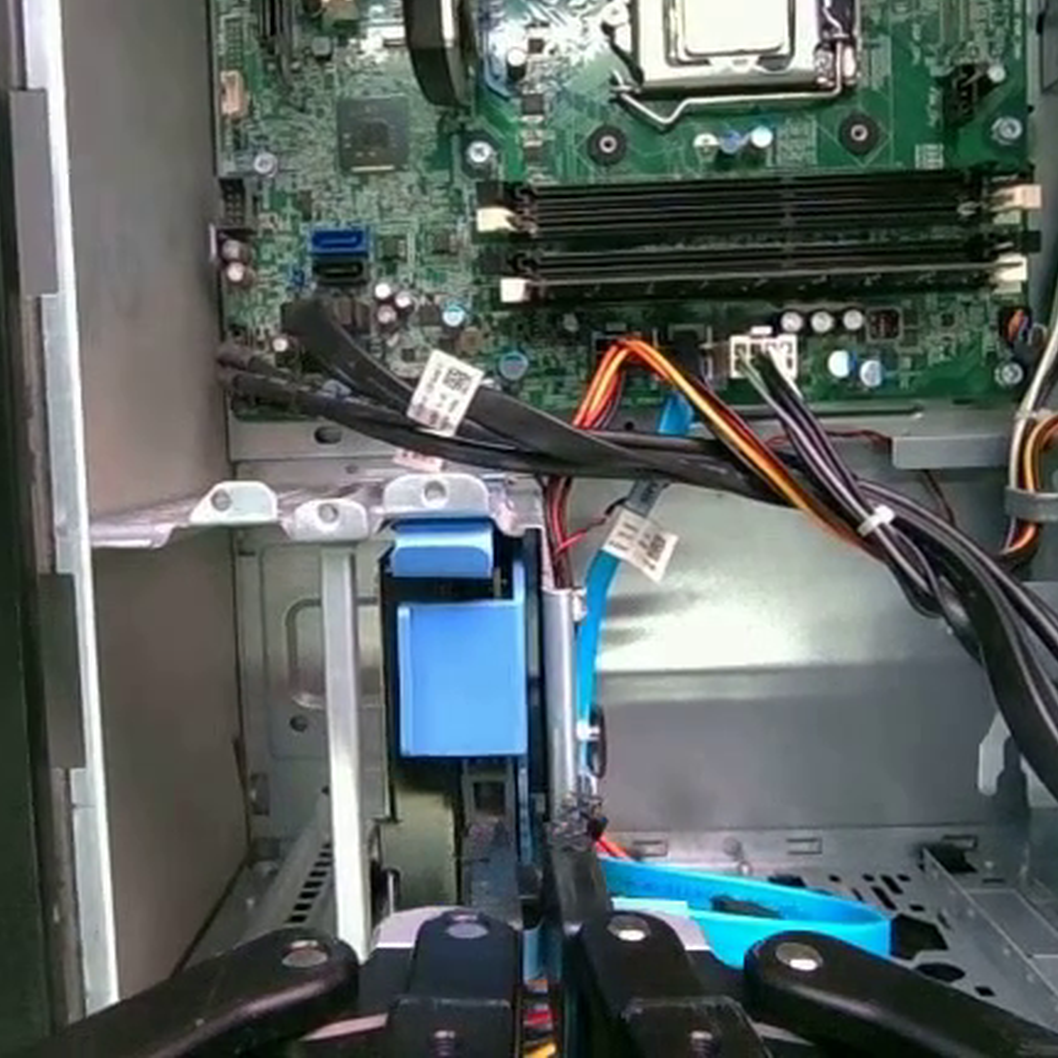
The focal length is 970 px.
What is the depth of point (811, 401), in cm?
29.5
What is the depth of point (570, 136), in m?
0.292
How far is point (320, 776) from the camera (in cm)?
32.2
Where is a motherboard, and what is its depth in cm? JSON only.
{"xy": [543, 119], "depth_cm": 29.2}
